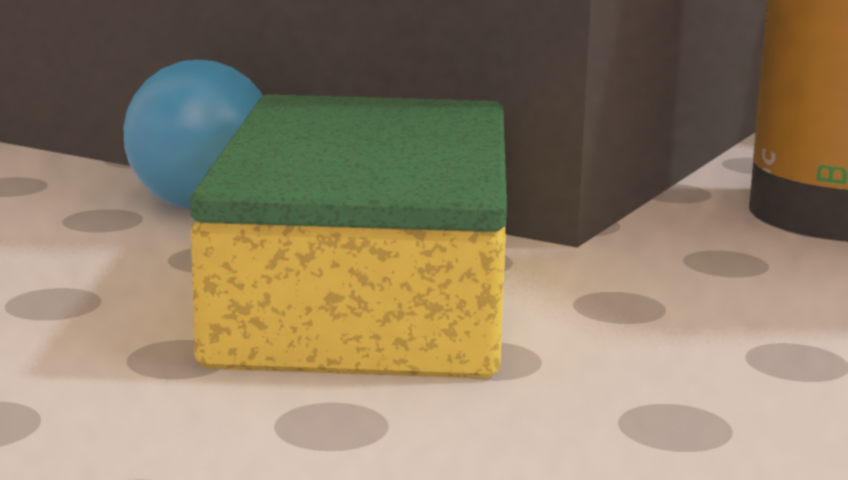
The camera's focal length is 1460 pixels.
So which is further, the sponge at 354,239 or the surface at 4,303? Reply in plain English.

It's the surface at 4,303.

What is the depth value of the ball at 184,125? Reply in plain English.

I'd say 39.8 cm.

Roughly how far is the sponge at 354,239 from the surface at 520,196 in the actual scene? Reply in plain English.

11.0 cm

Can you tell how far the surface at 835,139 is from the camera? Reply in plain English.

That's 39.9 cm.

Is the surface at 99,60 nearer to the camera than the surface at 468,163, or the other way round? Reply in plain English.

The surface at 468,163.

